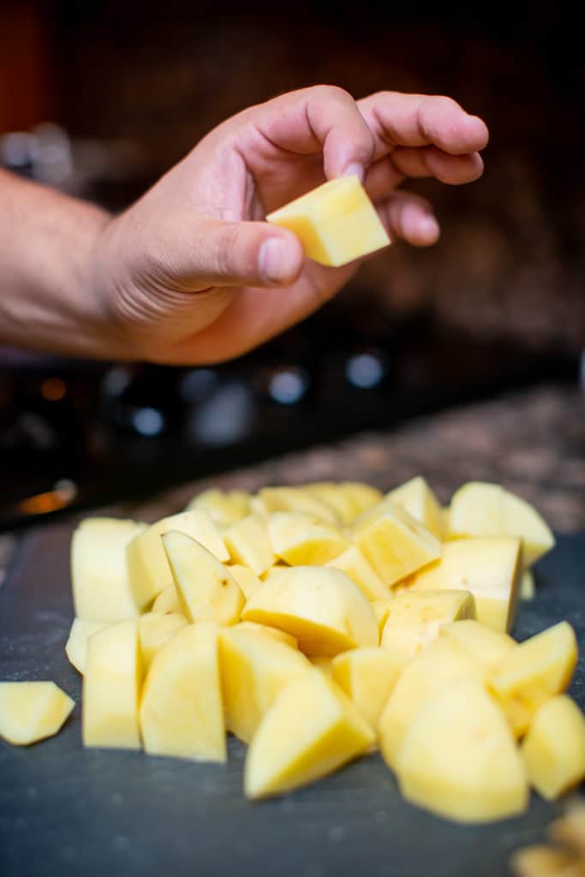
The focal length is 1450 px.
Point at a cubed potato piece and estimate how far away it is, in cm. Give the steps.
Position in the image: (462, 758)
Opposite edges: (436, 693), (488, 820)
Apparent size = sqrt((488 - 436)^2 + (820 - 693)^2) = 137 px
True size ≈ 3.8 cm
Depth = focal length * true size / apparent size = 1450 * 3.8 / 137 = 40.2 cm
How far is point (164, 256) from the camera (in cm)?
49.7
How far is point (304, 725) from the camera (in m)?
0.405
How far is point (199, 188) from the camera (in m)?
0.501
